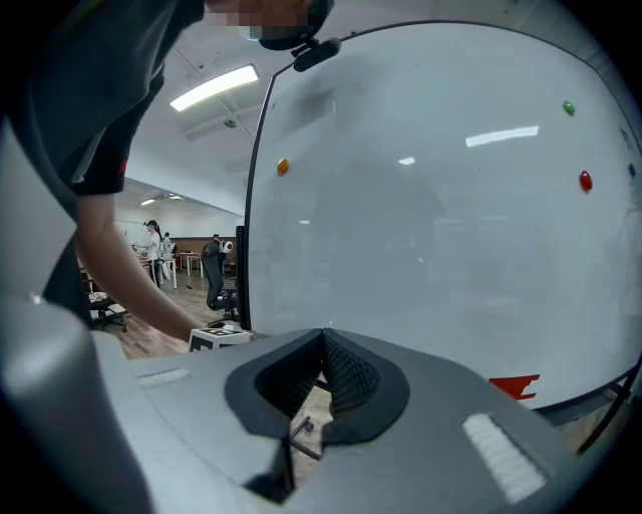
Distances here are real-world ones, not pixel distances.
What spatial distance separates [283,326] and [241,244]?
218 millimetres

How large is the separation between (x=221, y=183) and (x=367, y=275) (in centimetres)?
458.0

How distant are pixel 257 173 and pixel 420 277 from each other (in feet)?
1.303

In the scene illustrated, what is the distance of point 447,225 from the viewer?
0.149 meters

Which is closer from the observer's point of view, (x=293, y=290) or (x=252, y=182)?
(x=293, y=290)

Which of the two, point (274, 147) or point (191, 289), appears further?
point (191, 289)

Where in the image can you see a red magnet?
[586,182]

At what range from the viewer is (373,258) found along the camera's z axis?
0.651 ft

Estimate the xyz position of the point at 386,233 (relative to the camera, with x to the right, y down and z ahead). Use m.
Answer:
(0.086, -0.028, 0.189)

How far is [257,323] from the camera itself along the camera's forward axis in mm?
339

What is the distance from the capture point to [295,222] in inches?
10.53

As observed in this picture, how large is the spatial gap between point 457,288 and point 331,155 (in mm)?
268

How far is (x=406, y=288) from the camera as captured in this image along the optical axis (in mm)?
176

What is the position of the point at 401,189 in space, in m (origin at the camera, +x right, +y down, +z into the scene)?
(0.105, -0.086, 0.176)

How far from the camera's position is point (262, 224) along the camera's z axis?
12.46 inches

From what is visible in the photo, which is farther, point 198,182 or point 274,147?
point 198,182

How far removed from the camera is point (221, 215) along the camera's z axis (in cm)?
380.8

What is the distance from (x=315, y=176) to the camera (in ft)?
0.800
